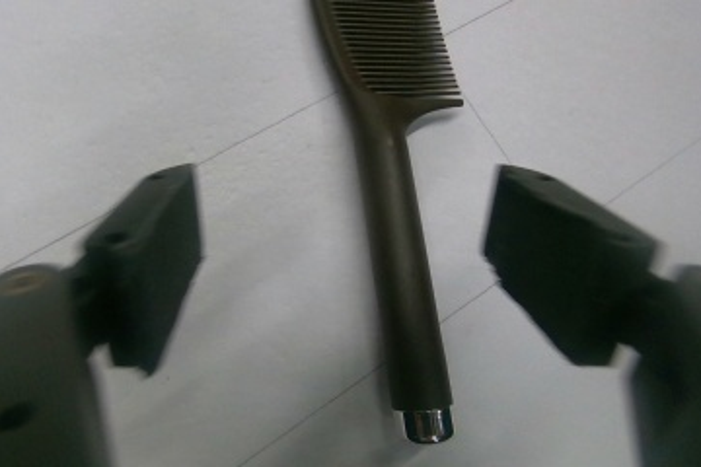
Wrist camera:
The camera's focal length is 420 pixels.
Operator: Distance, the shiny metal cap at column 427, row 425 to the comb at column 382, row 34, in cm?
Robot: 14.2cm
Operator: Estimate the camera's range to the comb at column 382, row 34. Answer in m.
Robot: 0.164m
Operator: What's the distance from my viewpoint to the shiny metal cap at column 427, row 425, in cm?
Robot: 12.9cm
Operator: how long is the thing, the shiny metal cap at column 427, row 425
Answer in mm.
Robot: 15mm
